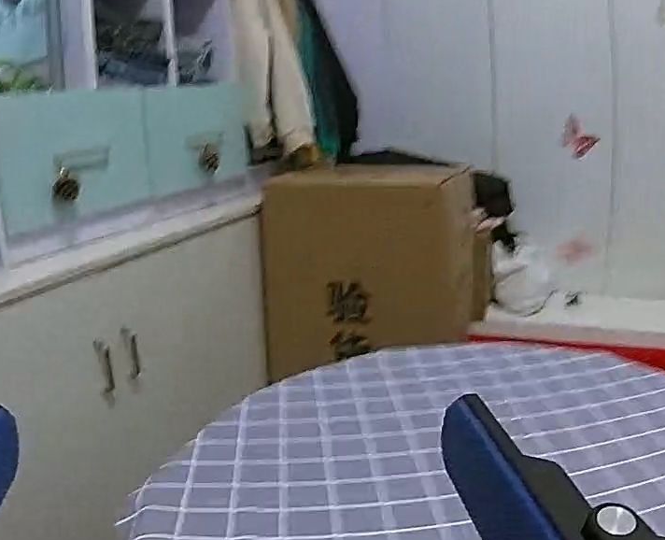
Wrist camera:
The photo places the table seen at column 415, row 512 at a depth of 0.4 meters.
The photo places the surface at column 218, row 309 at a depth of 1.2 meters.
The photo places the surface at column 587, row 305 at a depth of 1.7 meters.
